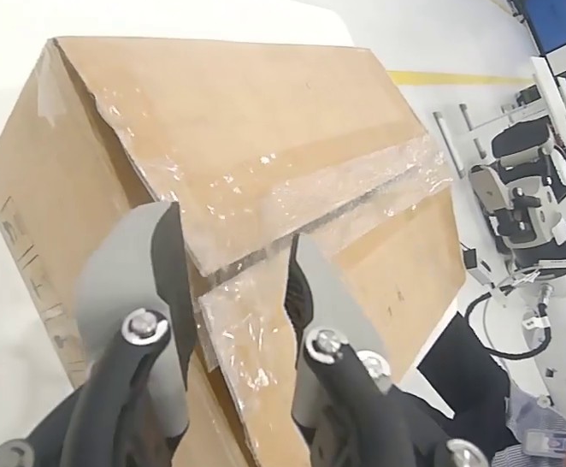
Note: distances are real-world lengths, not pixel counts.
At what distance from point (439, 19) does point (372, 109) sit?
13.221ft

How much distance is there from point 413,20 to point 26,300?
3.512 meters

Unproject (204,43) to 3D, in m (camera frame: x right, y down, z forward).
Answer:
(-0.042, -0.103, 0.220)

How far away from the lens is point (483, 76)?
13.841ft

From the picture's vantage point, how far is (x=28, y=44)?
0.316 metres

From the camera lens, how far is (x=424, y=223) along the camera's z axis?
336mm

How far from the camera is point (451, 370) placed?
0.938 meters

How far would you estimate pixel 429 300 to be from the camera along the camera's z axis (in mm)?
322

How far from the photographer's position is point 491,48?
16.126 ft

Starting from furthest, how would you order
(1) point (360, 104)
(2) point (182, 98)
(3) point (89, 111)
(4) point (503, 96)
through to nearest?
(4) point (503, 96) → (1) point (360, 104) → (2) point (182, 98) → (3) point (89, 111)

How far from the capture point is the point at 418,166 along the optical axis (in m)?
0.339

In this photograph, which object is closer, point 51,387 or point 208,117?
point 208,117

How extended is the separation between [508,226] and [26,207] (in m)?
0.419

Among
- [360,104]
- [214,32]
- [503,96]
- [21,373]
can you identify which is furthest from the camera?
[503,96]

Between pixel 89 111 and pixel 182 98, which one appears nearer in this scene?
pixel 89 111

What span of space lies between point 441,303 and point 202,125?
249 millimetres

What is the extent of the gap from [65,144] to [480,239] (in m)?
3.057

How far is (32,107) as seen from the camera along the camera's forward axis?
18.0 cm

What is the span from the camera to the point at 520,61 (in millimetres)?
6019

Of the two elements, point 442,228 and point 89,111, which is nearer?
point 89,111

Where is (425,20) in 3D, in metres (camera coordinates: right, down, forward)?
(1.135, -1.693, 3.346)

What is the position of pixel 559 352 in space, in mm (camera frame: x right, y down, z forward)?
(299, 129, 451)

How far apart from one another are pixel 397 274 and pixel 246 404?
160 mm
